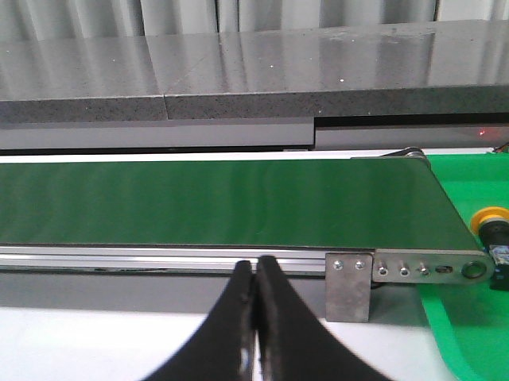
[request] teleop here, will the metal end bracket at pixel (x=349, y=286) fit between the pads at 60 mm open?
[reply] yes
[request] Measure the straight-line distance from the green tray at pixel (x=469, y=318) to the metal end bracket at pixel (x=349, y=286). Give it in millimeters.
[reply] Around 98 mm, point to point.
[request] Distance of the button at pixel (x=495, y=239) from the lens, in millimeters?
[reply] About 340 mm from the camera.
